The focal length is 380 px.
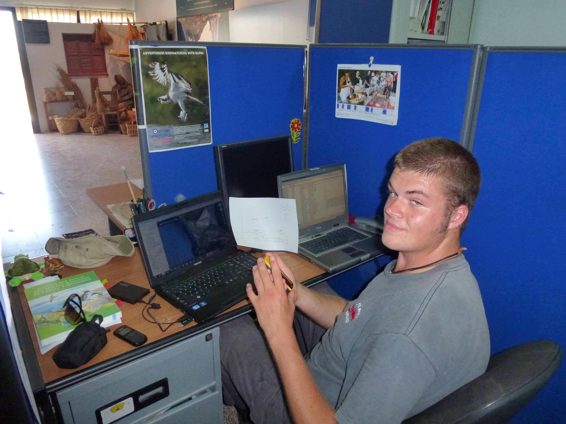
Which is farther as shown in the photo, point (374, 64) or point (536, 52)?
point (374, 64)

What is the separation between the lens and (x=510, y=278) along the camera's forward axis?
1.42 meters

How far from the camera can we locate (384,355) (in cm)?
78

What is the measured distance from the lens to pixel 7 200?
4195mm

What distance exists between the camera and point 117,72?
8.40m

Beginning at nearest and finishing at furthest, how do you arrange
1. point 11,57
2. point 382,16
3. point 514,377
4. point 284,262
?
point 514,377 → point 284,262 → point 382,16 → point 11,57

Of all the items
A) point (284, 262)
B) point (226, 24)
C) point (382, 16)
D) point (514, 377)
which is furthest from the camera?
point (226, 24)

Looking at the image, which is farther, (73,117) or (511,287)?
(73,117)

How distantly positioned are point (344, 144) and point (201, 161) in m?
0.69

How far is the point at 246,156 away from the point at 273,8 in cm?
344

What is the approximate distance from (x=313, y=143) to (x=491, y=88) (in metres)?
0.89

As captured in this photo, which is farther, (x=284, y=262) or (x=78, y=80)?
(x=78, y=80)

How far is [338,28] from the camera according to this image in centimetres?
229

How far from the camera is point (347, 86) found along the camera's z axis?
1755 mm

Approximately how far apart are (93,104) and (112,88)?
53cm

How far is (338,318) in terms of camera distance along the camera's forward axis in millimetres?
1120

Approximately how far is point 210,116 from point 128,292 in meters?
0.78

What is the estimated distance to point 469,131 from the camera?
1.43 metres

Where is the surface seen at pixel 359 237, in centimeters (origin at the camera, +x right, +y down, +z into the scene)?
(34, 11, 170)

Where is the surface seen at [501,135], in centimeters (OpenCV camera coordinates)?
(77, -27, 135)

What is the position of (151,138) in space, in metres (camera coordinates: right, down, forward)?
(-0.51, -0.28, 1.48)

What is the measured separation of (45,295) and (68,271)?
20 centimetres

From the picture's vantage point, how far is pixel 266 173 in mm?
1726
